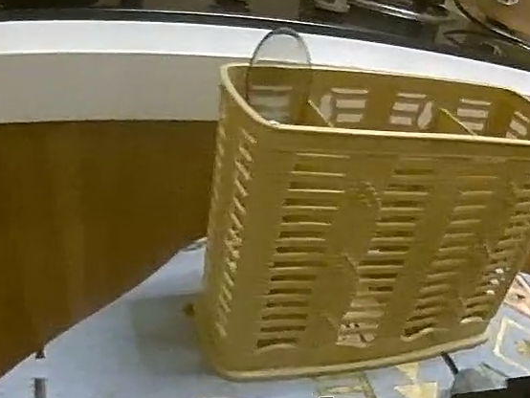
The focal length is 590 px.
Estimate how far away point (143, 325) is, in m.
0.328
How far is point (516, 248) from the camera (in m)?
0.299
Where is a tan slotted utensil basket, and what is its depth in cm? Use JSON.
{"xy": [378, 218], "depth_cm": 25.3}
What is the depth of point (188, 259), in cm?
38.7
